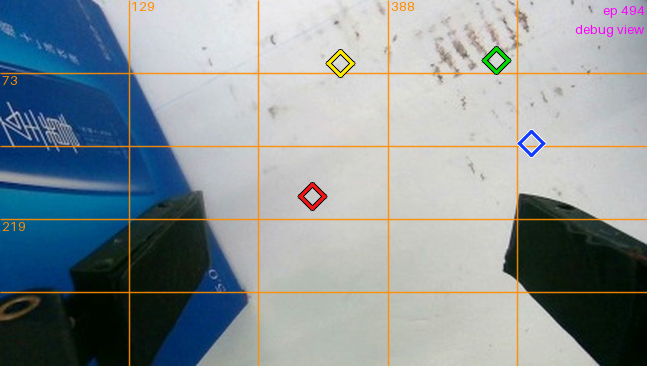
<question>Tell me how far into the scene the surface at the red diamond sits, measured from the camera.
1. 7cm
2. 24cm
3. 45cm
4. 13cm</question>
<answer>2</answer>
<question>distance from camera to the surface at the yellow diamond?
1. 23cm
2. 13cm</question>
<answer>1</answer>
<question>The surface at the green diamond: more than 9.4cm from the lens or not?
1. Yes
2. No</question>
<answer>1</answer>
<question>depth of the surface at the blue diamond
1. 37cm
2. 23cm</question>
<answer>2</answer>
